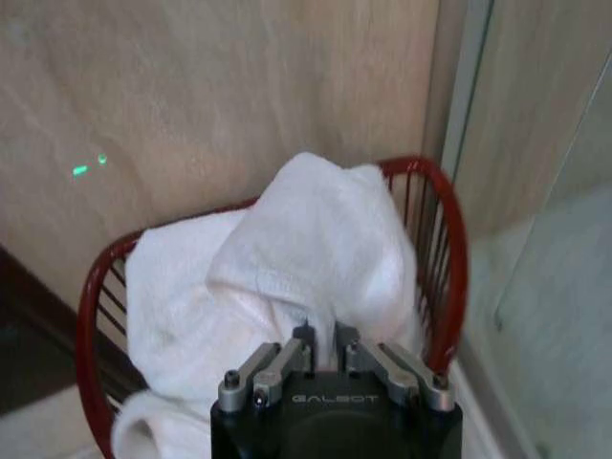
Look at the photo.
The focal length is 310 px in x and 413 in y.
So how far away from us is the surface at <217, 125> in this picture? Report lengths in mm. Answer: 299 millimetres
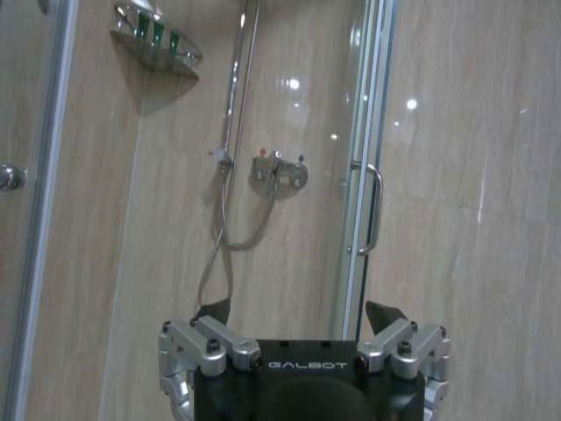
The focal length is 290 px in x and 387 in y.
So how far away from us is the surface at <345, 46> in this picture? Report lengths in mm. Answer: 1076 millimetres
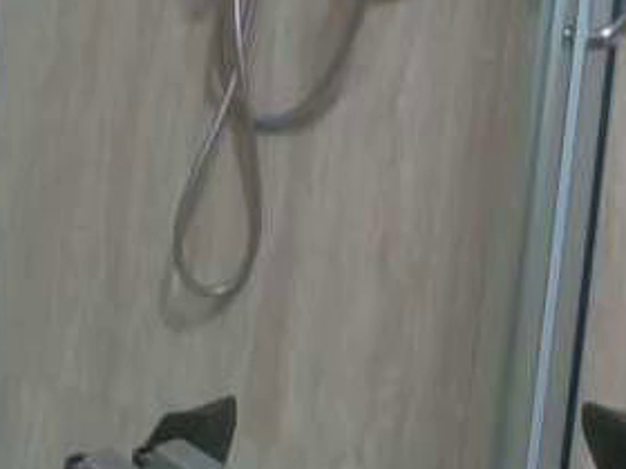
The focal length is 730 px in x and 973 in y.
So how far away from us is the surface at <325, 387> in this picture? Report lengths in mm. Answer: 1022 millimetres
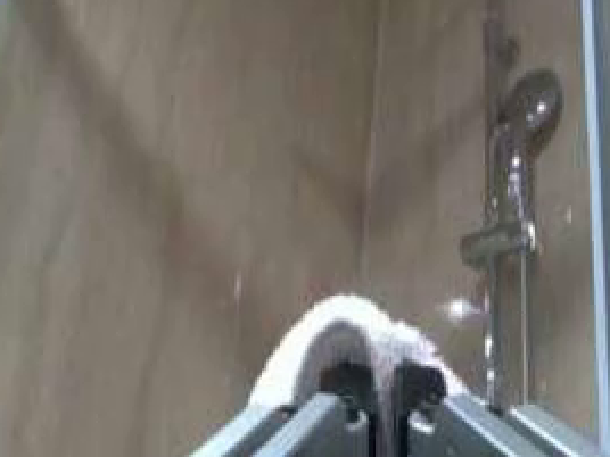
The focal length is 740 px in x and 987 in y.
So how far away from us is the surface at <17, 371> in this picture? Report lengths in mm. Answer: 1060 millimetres
